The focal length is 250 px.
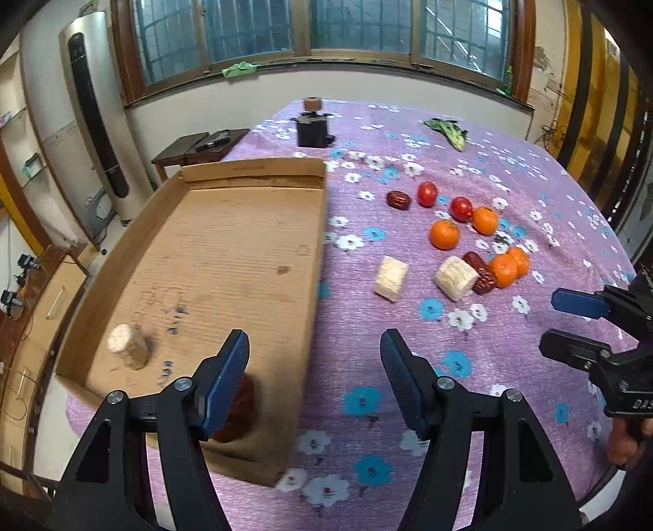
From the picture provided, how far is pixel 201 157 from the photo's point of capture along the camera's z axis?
118.2cm

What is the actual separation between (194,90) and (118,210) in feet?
3.451

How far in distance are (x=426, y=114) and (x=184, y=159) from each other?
1.236 metres

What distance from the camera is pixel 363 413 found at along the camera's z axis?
0.477ft

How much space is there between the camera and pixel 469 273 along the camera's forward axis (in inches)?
7.21

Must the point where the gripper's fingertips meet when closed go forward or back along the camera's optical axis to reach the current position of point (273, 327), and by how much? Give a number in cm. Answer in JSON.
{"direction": "forward", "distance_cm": 5.5}

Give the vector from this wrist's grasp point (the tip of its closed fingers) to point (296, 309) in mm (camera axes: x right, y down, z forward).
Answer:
(-14, -2, 65)

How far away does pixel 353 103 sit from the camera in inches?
24.91

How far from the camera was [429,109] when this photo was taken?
109.0 centimetres

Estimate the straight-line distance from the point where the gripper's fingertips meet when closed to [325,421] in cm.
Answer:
6.8

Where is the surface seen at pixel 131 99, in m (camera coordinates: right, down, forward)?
(-1.360, -1.256, 1.169)

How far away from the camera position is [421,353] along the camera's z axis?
0.171 meters

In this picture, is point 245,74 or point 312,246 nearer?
point 312,246

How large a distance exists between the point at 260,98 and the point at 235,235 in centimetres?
137.7

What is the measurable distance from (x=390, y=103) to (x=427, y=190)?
47.47 inches

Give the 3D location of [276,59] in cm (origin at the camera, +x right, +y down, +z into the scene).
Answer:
(-22.4, -123.7, 109.8)

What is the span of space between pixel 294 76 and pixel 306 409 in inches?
58.69

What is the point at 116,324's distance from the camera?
178mm

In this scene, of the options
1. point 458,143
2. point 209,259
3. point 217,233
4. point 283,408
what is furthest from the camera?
point 458,143

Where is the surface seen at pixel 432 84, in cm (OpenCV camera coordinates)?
(64.1, -98.7, 97.6)

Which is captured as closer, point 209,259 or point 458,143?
point 209,259

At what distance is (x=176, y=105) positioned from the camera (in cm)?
124.8

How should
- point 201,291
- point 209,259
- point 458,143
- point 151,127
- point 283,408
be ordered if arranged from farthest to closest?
point 151,127, point 458,143, point 209,259, point 201,291, point 283,408

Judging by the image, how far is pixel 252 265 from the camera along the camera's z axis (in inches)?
8.85

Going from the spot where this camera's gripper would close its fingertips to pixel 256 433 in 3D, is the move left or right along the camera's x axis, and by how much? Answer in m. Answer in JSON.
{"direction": "left", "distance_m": 0.037}

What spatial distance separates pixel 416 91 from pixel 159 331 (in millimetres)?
1492

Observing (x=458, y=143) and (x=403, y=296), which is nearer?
(x=403, y=296)
